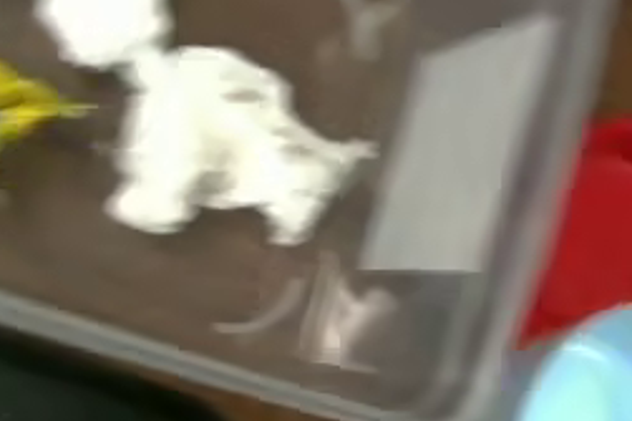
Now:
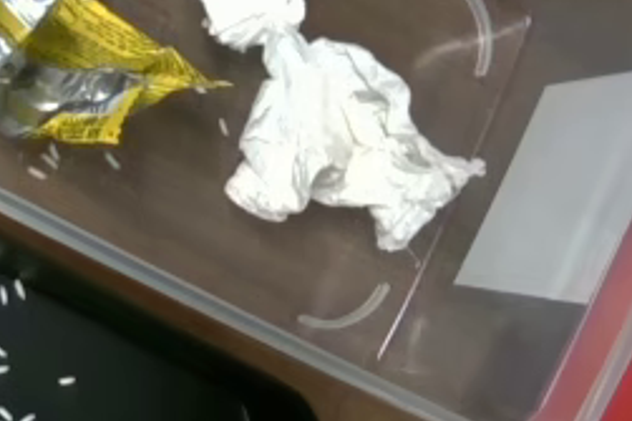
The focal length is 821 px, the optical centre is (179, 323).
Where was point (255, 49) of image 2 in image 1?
[122, 66]
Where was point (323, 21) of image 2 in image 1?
[193, 28]
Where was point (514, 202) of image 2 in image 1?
[404, 179]
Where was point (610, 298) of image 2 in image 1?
[499, 264]
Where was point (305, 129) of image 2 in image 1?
[179, 139]
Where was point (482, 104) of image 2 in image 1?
[367, 84]
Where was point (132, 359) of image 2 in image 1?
[44, 391]
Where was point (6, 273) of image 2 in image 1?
out of view
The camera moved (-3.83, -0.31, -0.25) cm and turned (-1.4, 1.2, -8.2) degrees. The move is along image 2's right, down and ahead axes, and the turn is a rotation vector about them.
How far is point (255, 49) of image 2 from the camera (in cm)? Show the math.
Same point in image 1: (122, 66)
Lens distortion: small
Without the rotation = (122, 66) rotated by (1.4, -1.2, 8.2) degrees = (143, 37)
Parallax in x = 143 - 255 = -112 px
Pixels from centre = 143 - 179 = -36 px
Depth = (focal length * move right - pixels from centre * move ahead) / parallax = (821 * (-3.83) - (-36) * (-0.25)) / (-112) = (-3144.43 - 9) / (-112) = -3153.43 / (-112) = 28.2 cm
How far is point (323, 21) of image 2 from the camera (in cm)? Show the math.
Same point in image 1: (193, 28)
Lens distortion: small
Without the rotation = (193, 28) rotated by (1.4, -1.2, 8.2) degrees = (220, 9)
Parallax in x = 220 - 323 = -103 px
Pixels from centre = 220 - 179 = 41 px
Depth = (focal length * move right - pixels from centre * move ahead) / parallax = (821 * (-3.83) - 41 * (-0.25)) / (-103) = (-3144.43 - (-10.25)) / (-103) = -3134.18 / (-103) = 30.4 cm
